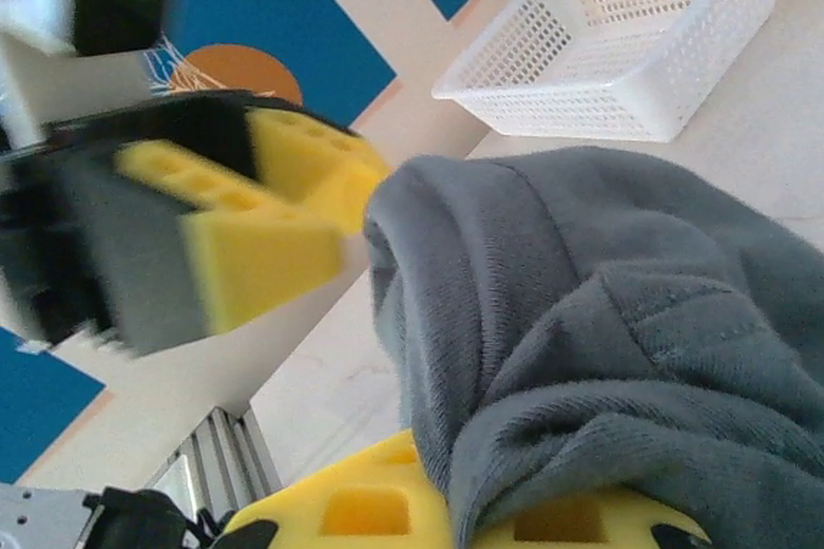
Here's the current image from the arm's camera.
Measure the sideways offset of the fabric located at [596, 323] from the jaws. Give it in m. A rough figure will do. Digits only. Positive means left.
-0.02

